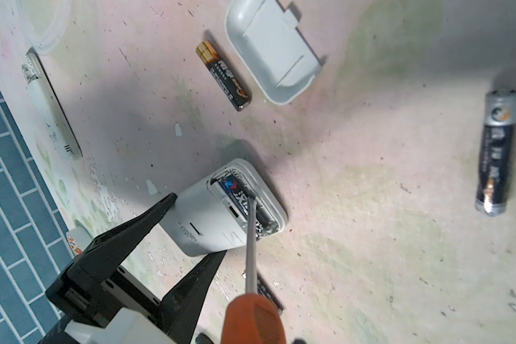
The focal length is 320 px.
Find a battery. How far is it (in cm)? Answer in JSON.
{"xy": [503, 100], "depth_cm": 11.0}
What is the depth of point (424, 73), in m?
0.124
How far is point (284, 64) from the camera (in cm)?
16.2
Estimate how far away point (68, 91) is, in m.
0.378
